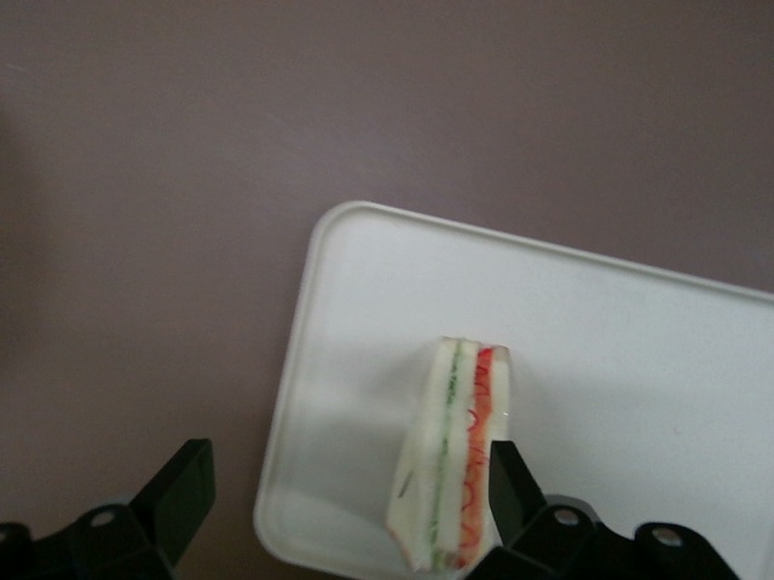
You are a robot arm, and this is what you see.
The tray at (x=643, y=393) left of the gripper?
nope
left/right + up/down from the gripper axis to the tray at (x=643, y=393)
right: 19.1 cm / down: 4.2 cm
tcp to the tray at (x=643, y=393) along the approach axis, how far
approx. 15.7 cm
